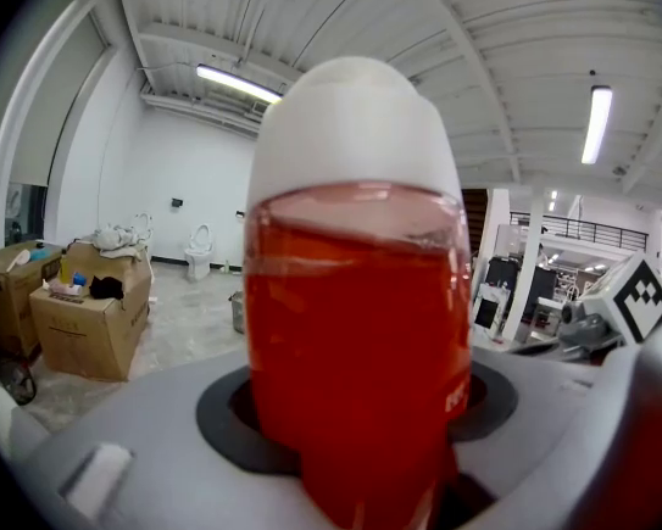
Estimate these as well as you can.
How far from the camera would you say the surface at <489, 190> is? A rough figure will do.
roughly 2.77 meters
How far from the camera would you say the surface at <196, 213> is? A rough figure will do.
roughly 2.71 meters
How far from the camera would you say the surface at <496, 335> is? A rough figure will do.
roughly 2.10 meters
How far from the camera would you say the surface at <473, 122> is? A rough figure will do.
roughly 1.52 meters
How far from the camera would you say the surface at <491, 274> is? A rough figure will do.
roughly 2.57 meters
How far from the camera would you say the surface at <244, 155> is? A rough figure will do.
roughly 2.83 meters
